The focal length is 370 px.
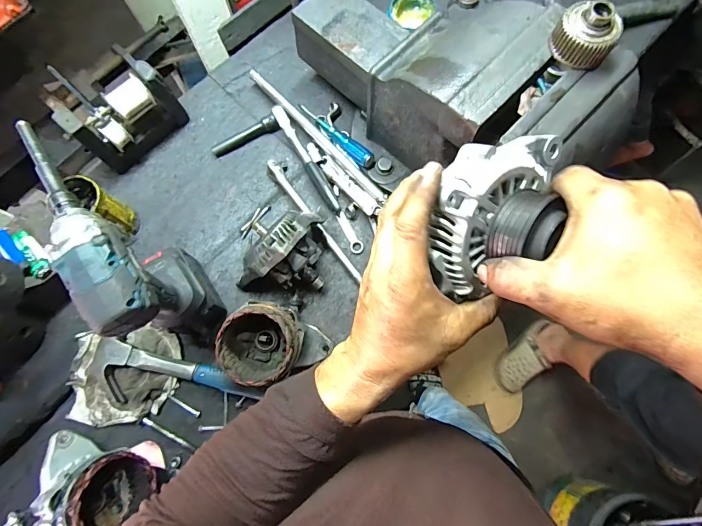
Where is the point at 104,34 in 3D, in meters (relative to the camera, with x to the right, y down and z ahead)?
(-1.147, -1.063, 1.723)

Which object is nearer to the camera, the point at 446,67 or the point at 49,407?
the point at 446,67

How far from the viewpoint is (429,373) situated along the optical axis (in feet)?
4.173

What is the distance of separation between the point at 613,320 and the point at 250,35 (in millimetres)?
797

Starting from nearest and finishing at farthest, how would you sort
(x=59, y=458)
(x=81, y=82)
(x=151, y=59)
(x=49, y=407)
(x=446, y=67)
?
(x=446, y=67), (x=59, y=458), (x=49, y=407), (x=81, y=82), (x=151, y=59)

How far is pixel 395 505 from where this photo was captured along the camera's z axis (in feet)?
0.897

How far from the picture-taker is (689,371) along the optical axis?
7.55 inches

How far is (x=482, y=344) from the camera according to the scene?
51.02 inches

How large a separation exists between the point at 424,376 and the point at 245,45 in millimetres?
1088

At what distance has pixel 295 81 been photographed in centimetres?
71.6

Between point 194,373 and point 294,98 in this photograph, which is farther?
point 294,98

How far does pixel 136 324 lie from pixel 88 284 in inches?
2.21

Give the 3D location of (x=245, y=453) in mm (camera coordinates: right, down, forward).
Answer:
(-91, 164, 318)

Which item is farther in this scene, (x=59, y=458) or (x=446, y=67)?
(x=59, y=458)

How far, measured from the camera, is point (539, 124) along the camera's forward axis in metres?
0.394

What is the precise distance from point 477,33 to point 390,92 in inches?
4.93

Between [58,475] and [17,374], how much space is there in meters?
0.189

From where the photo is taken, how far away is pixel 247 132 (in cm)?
66.9

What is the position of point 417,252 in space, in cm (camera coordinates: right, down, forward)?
(4.7, -0.7, 26.2)

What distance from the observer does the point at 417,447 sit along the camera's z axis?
0.349m

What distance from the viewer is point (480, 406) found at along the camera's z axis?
1267mm

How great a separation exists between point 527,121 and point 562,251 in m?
0.229

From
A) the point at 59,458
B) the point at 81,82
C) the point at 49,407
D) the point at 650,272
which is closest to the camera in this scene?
the point at 650,272
